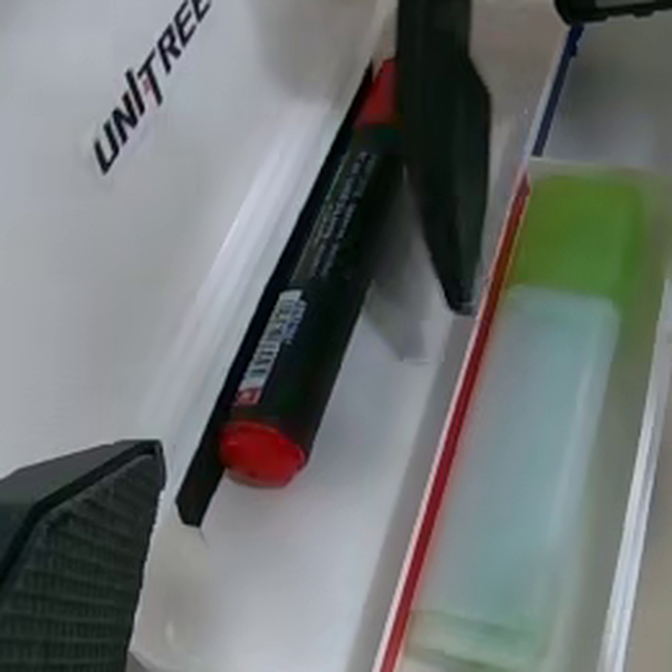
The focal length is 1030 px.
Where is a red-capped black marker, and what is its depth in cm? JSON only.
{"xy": [280, 401], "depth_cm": 19.6}
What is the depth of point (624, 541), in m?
0.17
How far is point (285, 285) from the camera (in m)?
0.21
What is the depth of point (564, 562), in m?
0.18
